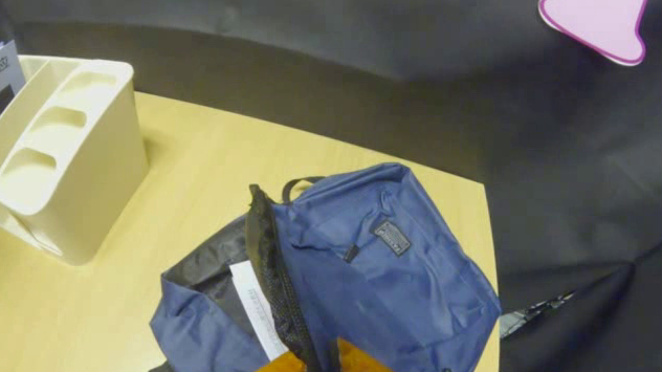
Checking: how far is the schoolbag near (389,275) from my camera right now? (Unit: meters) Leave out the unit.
0.352
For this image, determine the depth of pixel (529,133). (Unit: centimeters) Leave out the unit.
44.5
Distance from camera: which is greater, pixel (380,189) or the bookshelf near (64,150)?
pixel (380,189)
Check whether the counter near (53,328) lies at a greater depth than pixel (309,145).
no
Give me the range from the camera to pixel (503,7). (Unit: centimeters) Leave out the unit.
32.0
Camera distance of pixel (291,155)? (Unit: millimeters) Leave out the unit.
555
